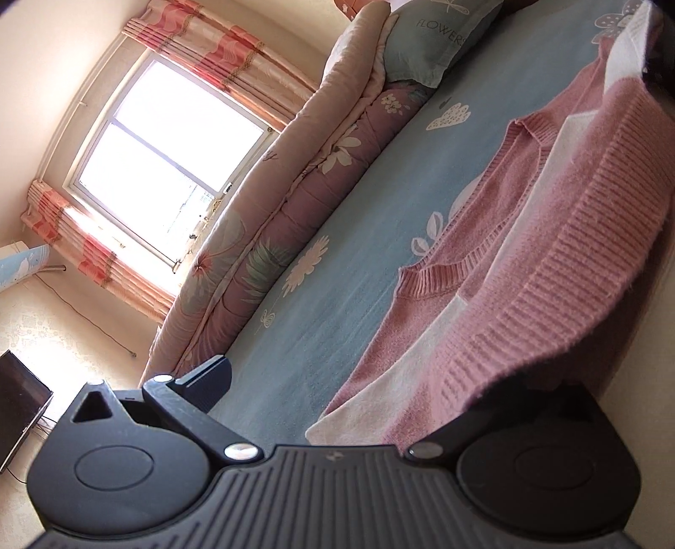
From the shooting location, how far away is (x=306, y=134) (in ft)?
2.325

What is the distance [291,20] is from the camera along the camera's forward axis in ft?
5.399

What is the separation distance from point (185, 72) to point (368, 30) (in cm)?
200.2

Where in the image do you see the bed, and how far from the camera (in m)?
(338, 270), 0.468 m

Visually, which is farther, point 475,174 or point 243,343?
point 243,343

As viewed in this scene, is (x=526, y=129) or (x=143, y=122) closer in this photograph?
(x=526, y=129)

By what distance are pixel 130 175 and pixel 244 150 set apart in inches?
39.86

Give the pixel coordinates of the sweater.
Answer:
(561,237)

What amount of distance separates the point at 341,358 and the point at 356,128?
1.973 ft

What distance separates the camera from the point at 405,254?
1.081 ft

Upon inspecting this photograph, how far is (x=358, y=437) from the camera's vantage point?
20.5 cm

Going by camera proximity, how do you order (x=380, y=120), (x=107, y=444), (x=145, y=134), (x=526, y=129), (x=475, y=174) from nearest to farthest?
(x=107, y=444)
(x=526, y=129)
(x=475, y=174)
(x=380, y=120)
(x=145, y=134)

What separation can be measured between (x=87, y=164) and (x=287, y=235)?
2570mm

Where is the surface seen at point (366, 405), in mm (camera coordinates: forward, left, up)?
(219, -24, -88)

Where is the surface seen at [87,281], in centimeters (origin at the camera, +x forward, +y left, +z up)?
(212.7, 215.0, 3.8)

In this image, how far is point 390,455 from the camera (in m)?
0.060

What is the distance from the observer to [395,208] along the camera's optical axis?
16.56 inches

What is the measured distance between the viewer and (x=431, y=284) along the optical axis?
24.5cm

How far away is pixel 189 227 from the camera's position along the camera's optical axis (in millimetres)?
2340
